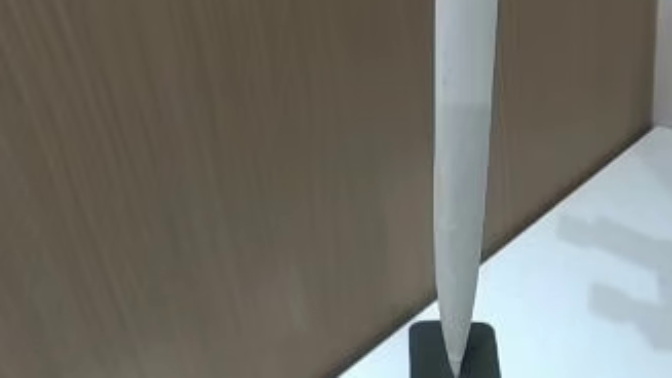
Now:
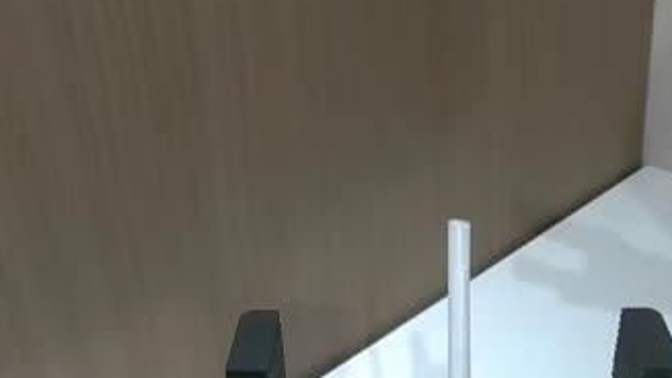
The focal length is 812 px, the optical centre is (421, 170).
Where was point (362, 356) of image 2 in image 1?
[364, 361]
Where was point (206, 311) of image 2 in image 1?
[195, 342]
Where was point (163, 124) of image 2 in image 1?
[129, 167]
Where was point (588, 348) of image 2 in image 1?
[596, 343]
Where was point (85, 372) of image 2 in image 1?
out of view
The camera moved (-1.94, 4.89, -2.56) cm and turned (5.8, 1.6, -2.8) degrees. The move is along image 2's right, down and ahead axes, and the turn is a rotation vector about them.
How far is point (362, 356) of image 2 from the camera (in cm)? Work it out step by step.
In image 1: (364, 361)
Lens distortion: small
Corrected for the turn = (364, 361) rotated by (-5.8, -1.6, 2.8) degrees = (327, 447)
Shift in y = 447 − 356 = 91 px
Pixels from centre = 447 − 170 = 277 px
Depth = (focal length × move down − pixels from centre × move ahead) ÷ shift = (812 × 4.89 − 277 × (-2.56)) ÷ 91 = (3970.68 − (-709.12)) ÷ 91 = 4679.8 ÷ 91 = 51.4 cm
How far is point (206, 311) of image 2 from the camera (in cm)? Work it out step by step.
In image 1: (195, 342)
Lens distortion: small
Corrected for the turn = (195, 342) rotated by (-5.8, -1.6, 2.8) degrees = (153, 420)
Shift in y = 420 − 311 = 109 px
Pixels from centre = 420 − 170 = 250 px
Depth = (focal length × move down − pixels from centre × move ahead) ÷ shift = (812 × 4.89 − 250 × (-2.56)) ÷ 109 = (3970.68 − (-640)) ÷ 109 = 4610.68 ÷ 109 = 42.3 cm
